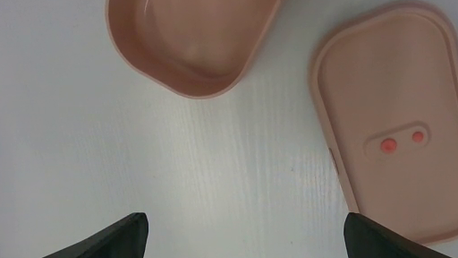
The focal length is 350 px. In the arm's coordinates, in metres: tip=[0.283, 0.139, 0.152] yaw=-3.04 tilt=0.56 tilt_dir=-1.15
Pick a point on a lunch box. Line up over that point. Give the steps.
Lunch box: pixel (191, 19)
Where the gripper would land: (280, 140)
Error right in the picture ≈ -0.066 m
Error up in the picture ≈ 0.090 m
Picture right, in the arm's axes = (cos(yaw), sin(yaw)) = (cos(-3.04), sin(-3.04)) = (-0.995, -0.101)
Picture up, in the arm's axes = (-sin(yaw), cos(yaw)) = (0.101, -0.995)
Move = error right · picture right + error up · picture up = -0.066 · (-0.995, -0.101) + 0.090 · (0.101, -0.995) = (0.075, -0.083) m
Goal = tip + move = (0.283, 0.139) + (0.075, -0.083) = (0.358, 0.056) m
Distance to move = √(0.075² + (-0.083)²) = 0.112 m
Lined up before the move (within 0.02 m)? 0.112 ≥ 0.02, so no
